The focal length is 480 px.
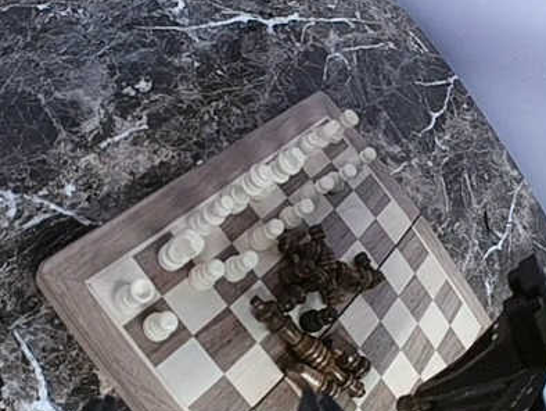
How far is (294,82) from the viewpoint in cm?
44.2

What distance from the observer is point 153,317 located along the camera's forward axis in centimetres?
25.2

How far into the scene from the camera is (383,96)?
50.8 centimetres

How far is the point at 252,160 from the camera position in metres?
0.347

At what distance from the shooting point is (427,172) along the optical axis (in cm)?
49.6

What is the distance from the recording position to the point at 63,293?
24.2 cm

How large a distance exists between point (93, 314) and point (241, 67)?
25.9 centimetres

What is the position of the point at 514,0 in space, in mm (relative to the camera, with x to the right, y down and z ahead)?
(358, -279, 583)

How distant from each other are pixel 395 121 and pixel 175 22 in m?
0.254

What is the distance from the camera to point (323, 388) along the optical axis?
286 mm

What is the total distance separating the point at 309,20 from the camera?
0.498 m

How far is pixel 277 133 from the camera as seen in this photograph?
0.370 m

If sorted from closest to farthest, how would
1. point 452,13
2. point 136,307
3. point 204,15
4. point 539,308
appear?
point 539,308
point 136,307
point 204,15
point 452,13

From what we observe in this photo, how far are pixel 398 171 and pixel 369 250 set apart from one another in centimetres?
13.0

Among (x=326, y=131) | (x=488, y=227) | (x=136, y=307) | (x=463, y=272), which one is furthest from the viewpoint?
(x=488, y=227)

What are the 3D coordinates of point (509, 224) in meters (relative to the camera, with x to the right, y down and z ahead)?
(0.298, 0.028, 0.551)

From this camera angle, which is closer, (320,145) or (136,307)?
(136,307)

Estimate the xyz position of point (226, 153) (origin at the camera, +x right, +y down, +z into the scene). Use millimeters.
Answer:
(-33, -37, 337)

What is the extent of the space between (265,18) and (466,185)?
29.5cm

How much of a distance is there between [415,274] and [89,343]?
26.4 centimetres

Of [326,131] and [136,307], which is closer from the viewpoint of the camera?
[136,307]

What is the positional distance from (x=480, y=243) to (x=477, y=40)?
0.331 m
